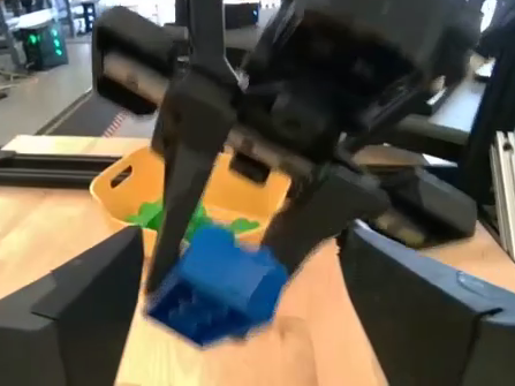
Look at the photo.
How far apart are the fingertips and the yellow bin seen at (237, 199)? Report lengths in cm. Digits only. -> 37.4
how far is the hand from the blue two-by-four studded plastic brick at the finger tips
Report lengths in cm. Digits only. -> 1.9
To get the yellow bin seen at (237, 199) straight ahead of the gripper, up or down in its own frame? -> down
